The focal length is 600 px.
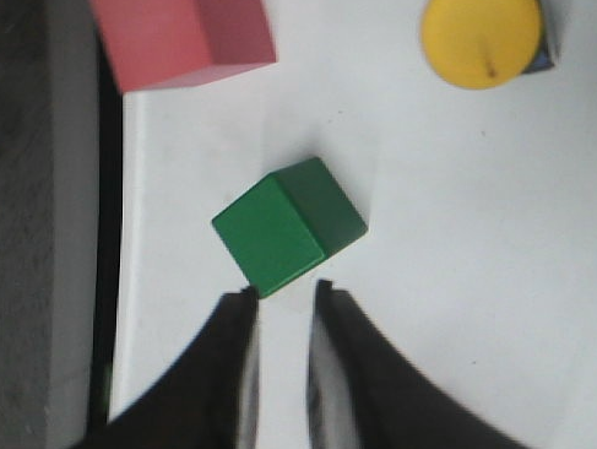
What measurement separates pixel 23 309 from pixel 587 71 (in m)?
0.311

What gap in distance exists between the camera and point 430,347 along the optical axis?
12.06 inches

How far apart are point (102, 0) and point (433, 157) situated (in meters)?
0.175

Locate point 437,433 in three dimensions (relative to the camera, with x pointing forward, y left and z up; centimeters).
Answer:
(7.2, -1.6, -2.4)

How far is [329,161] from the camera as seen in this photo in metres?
0.311

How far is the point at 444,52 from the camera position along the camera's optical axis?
0.640 feet

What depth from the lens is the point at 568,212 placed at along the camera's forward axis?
0.259 meters

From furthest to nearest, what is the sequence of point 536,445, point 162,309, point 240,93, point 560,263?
point 162,309 > point 240,93 > point 536,445 > point 560,263

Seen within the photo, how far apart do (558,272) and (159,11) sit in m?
0.211

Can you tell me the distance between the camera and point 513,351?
0.937 feet

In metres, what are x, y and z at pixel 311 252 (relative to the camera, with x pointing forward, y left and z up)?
(0.272, -0.006, -0.012)

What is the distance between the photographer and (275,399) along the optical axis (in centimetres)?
36.8

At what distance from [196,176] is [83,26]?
10.5 cm

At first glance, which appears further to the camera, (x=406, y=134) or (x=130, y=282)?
(x=130, y=282)

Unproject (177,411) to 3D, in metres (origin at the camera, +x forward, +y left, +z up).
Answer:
(0.076, 0.015, -0.023)

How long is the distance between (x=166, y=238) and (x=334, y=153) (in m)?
0.135

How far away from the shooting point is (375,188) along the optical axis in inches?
11.86

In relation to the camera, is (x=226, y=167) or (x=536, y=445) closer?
(x=536, y=445)

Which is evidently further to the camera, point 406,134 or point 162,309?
point 162,309

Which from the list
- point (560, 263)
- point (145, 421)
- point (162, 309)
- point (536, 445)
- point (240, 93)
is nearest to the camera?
point (145, 421)

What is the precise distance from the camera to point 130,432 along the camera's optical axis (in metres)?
0.071

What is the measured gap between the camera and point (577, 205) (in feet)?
0.841

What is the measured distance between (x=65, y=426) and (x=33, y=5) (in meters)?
0.284
